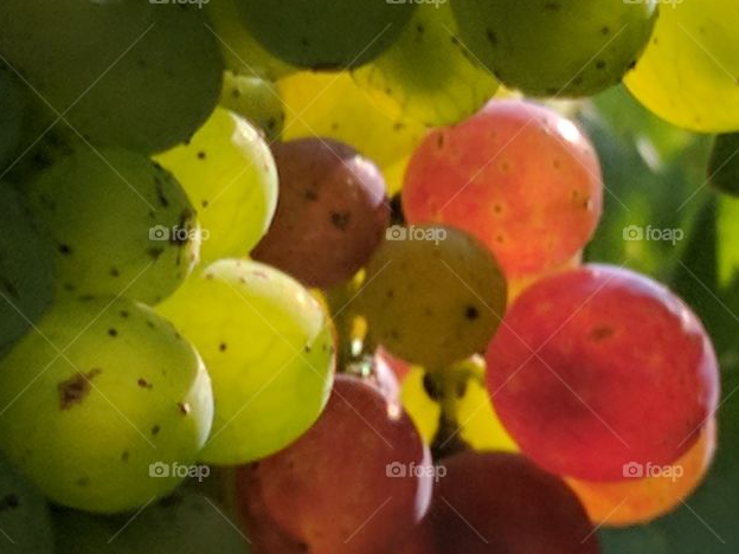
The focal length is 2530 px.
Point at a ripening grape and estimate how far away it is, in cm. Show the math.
Location: (603, 374)
Opposite edges: (490, 347), (715, 401)
Apparent size = √((715 - 490)² + (401 - 347)²) = 231 px
Real size ≈ 1.7 cm
Depth = focal length × real size / apparent size = 2530 × 1.7 / 231 = 18.6 cm
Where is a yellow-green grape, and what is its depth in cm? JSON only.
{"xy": [101, 406], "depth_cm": 15.5}
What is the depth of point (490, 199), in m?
0.186
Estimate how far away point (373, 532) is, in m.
0.174
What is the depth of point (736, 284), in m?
0.222
